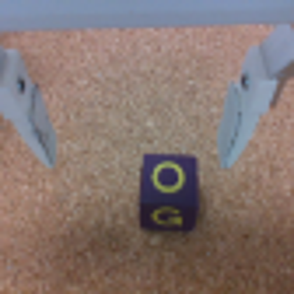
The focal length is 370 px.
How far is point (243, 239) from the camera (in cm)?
23.4
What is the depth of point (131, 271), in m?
0.222
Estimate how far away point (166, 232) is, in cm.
23.7
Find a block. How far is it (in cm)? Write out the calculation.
Location: (166, 194)
Endpoints: (169, 155), (169, 229)
Apparent size = 229 - 155 = 74 px
True size ≈ 4.5 cm
Depth = focal length × true size / apparent size = 370 × 4.5 / 74 = 22.5 cm
